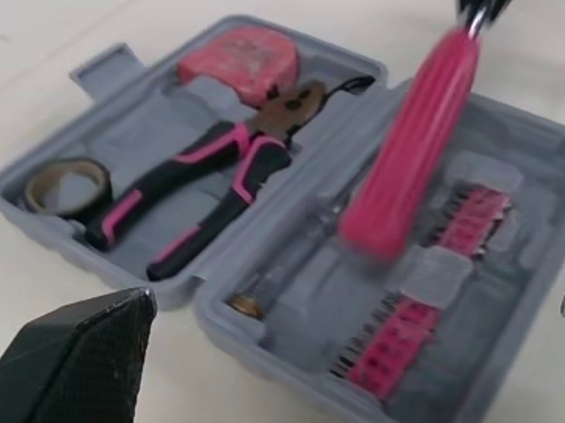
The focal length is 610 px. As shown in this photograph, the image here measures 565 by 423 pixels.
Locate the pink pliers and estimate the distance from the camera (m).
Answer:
(174, 177), 0.298 m

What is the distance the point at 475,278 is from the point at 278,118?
13.6 cm

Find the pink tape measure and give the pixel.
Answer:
(227,57)

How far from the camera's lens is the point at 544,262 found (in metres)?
0.25

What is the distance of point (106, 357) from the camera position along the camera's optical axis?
0.08m

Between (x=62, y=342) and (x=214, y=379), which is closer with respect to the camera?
(x=62, y=342)

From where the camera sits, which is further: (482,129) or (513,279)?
(482,129)

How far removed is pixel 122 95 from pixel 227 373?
0.587ft

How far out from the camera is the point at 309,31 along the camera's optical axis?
1.353 feet

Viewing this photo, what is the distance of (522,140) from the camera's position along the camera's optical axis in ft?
1.03

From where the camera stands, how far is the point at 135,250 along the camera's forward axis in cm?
27.3

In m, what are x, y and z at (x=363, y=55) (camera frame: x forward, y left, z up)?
(0.359, -0.047, 0.090)

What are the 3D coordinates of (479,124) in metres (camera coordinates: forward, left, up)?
(0.325, -0.106, 0.046)

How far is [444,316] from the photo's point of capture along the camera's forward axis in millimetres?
241

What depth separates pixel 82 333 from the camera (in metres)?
0.07

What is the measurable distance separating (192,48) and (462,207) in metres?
0.20

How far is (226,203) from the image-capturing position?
284 millimetres

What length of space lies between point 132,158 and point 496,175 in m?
0.18

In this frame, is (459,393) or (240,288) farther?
(240,288)

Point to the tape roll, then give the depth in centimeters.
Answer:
[60, 183], 30.6 centimeters
